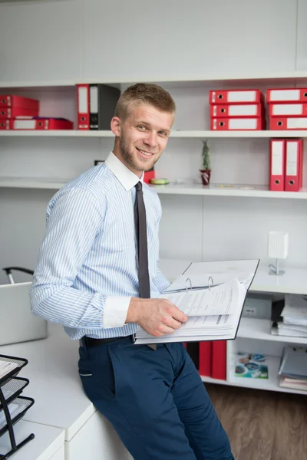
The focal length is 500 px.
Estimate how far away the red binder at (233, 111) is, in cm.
292.6
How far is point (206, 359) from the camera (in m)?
3.070
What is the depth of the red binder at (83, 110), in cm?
319.1
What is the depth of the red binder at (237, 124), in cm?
294.9
